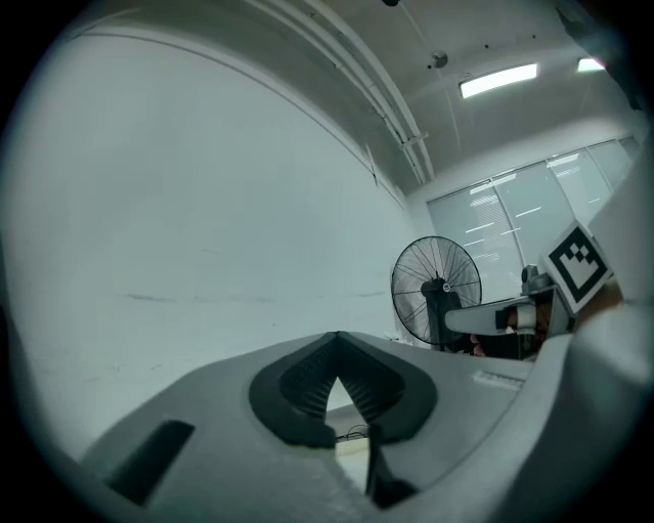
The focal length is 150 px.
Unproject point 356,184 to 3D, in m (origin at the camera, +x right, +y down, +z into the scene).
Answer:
(0.199, -0.517, 0.963)

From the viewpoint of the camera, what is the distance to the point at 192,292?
26.1 cm

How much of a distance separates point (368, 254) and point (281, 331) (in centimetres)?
61.6

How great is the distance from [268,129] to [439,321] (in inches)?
59.04

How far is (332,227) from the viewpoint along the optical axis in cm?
65.2

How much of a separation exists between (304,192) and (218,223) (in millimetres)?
354

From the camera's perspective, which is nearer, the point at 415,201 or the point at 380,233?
the point at 380,233

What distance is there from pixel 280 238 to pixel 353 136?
156.0 centimetres

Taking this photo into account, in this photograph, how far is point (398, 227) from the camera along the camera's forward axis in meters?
1.455

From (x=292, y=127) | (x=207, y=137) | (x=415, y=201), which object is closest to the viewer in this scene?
(x=207, y=137)

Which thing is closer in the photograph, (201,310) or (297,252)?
(201,310)

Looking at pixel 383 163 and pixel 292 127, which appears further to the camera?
pixel 383 163

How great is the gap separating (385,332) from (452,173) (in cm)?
260.1

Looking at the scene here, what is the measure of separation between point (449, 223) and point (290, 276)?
2.385 meters

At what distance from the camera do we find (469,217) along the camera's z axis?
1.630 m

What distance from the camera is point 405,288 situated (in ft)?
3.192

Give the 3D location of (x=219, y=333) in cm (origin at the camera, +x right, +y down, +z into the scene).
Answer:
(-23.1, 15.5, 27.8)

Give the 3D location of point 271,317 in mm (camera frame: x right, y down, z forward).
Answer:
(-143, 146, 376)

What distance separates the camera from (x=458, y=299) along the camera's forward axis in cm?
92.1

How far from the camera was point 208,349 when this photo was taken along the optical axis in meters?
0.251

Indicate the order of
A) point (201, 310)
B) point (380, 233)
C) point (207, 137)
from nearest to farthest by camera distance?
point (201, 310), point (207, 137), point (380, 233)

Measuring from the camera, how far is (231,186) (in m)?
0.368

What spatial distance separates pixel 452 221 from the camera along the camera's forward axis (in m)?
1.793
